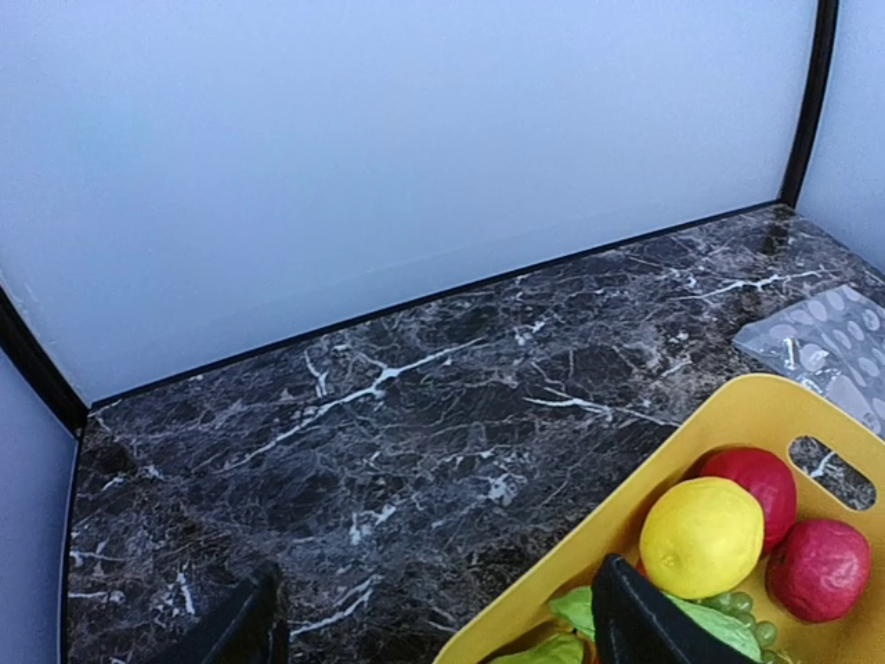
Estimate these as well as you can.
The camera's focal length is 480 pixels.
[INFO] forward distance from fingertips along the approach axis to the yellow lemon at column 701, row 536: 8.6 centimetres
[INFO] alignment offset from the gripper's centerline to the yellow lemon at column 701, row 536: right by 14.2 centimetres and down by 9.7 centimetres
